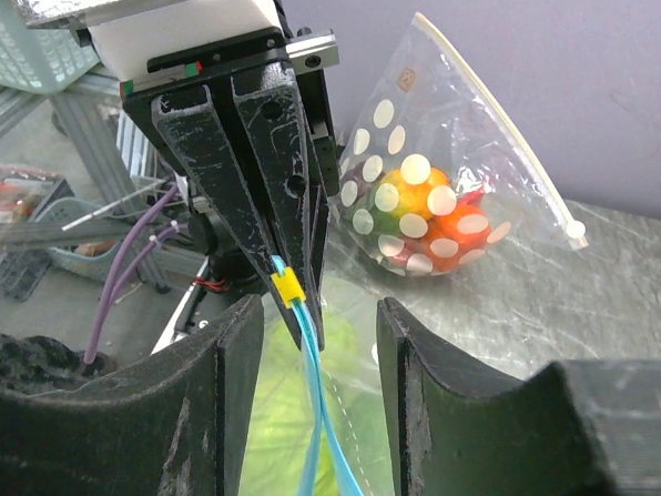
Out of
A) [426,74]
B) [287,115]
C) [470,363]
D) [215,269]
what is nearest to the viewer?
[470,363]

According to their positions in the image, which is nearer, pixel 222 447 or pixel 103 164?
pixel 222 447

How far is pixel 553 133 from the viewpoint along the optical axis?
591 millimetres

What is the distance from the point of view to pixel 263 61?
0.146m

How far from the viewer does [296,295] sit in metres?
0.176

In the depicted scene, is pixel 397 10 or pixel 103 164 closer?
pixel 397 10

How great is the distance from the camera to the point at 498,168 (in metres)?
0.403

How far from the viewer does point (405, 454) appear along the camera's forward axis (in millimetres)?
93

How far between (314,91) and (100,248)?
1.297 meters

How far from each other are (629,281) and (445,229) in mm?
293

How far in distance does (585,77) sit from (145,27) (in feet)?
1.820

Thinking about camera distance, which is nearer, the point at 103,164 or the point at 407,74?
the point at 407,74

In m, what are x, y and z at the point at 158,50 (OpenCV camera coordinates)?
(-0.057, -0.065, 0.143)

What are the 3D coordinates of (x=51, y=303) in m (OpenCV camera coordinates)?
(-0.862, 0.171, 1.346)

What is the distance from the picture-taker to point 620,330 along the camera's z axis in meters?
0.498

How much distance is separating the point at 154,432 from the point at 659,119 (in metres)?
0.675

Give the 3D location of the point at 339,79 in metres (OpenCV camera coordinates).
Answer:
(0.014, -0.242, 0.625)

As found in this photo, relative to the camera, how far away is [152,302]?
4.504 ft

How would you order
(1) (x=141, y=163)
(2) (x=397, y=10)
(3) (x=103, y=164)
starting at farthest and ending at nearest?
(1) (x=141, y=163), (3) (x=103, y=164), (2) (x=397, y=10)

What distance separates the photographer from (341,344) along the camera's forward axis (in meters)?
0.460

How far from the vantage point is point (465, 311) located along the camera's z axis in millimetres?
504

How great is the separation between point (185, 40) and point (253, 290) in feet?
1.223

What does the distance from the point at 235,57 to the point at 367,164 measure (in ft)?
1.073
